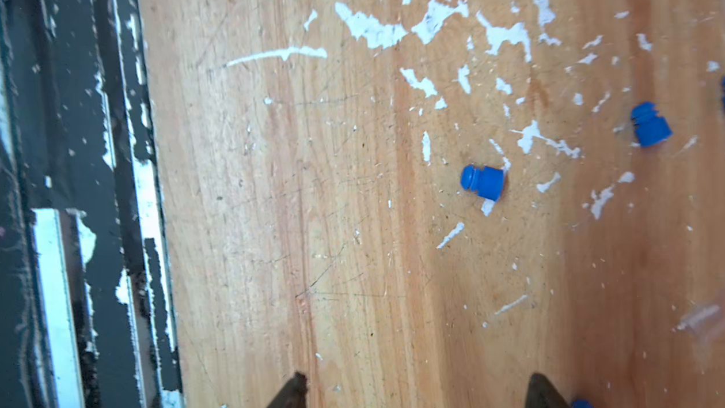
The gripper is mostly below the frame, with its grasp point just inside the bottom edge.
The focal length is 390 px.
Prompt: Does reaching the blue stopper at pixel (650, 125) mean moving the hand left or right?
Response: Right.

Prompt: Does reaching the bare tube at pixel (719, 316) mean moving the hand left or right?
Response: Right.

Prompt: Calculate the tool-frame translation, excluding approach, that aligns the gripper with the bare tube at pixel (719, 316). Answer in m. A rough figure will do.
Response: Right 0.18 metres, down 0.09 metres.

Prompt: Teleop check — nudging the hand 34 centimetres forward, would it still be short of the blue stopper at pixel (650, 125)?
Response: No.

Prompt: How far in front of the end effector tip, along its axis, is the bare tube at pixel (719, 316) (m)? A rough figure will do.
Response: Approximately 0.11 metres.

